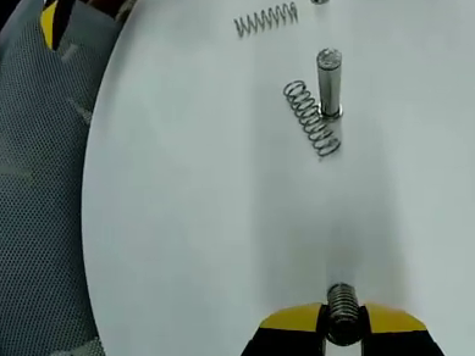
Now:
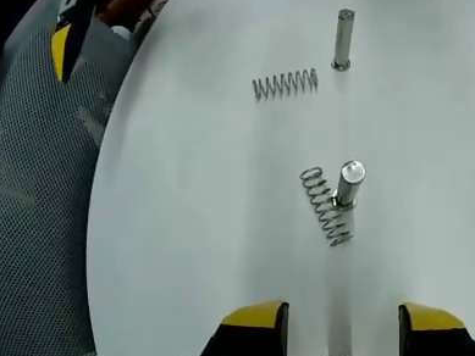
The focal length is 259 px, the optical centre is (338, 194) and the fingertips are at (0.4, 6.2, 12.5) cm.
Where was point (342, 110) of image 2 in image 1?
[322, 36]
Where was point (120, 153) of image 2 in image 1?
[112, 111]
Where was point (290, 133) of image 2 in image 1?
[272, 59]
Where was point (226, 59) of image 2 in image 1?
[209, 9]
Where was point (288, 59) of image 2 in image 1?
out of view
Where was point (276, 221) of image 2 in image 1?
[263, 138]
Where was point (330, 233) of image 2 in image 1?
[318, 143]
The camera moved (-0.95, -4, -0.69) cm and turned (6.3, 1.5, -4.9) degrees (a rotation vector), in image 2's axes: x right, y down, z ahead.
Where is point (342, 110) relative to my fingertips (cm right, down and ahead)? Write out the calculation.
Same point in image 1: (322, 36)
Lens distortion: too large to triangulate
Depth ≈ 19.4 cm
Right of the camera ≈ 0.3 cm
Down from the camera ≈ -6.6 cm
Offset = (right, down, depth) − fingertips = (0.3, -6.6, 19.4) − (0.4, 6.2, 12.5) = (-0.1, -12.8, 6.9) cm
If I closed now, would that point be between the fingertips? no
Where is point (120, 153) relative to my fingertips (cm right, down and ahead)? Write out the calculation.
Same point in image 1: (112, 111)
Lens distortion: too large to triangulate
Depth ≈ 17.3 cm
Right of the camera ≈ -20.1 cm
Down from the camera ≈ -3.8 cm
Offset = (right, down, depth) − fingertips = (-20.1, -3.8, 17.3) − (0.4, 6.2, 12.5) = (-20.5, -10.0, 4.8) cm
If I closed now, would that point be between the fingertips? no
